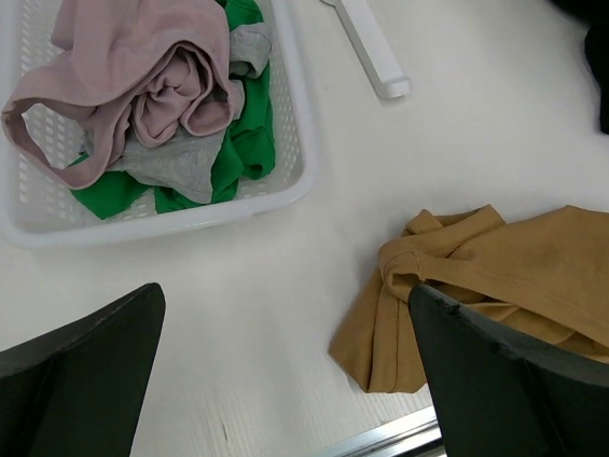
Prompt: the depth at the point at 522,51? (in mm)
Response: 503 millimetres

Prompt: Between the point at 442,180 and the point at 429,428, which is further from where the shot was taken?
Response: the point at 442,180

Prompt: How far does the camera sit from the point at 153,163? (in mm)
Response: 371 millimetres

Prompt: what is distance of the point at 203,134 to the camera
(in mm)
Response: 364 millimetres

